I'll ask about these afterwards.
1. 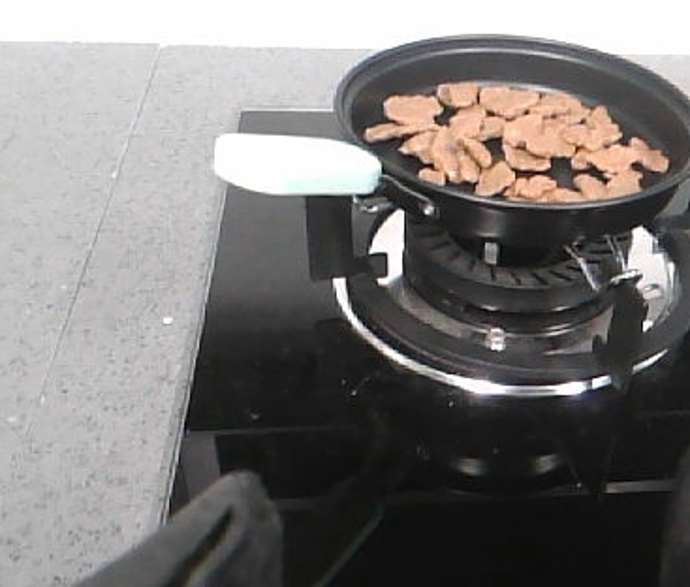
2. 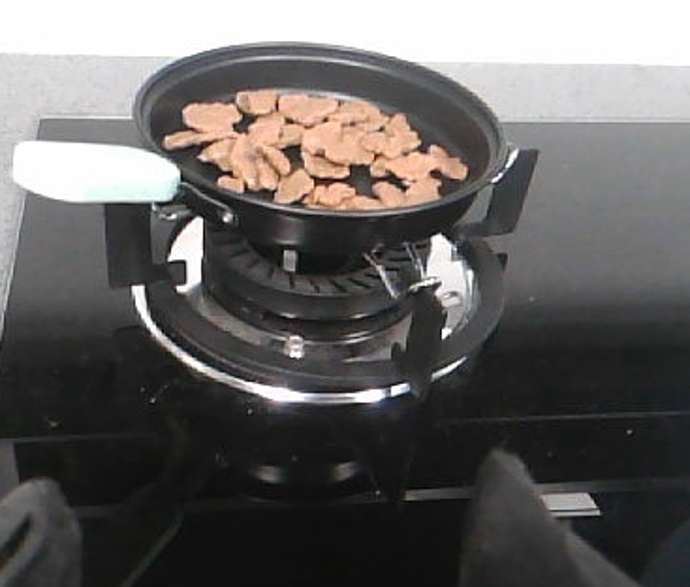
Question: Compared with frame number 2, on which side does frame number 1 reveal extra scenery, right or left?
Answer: Left

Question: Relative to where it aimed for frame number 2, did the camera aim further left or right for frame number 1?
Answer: Left

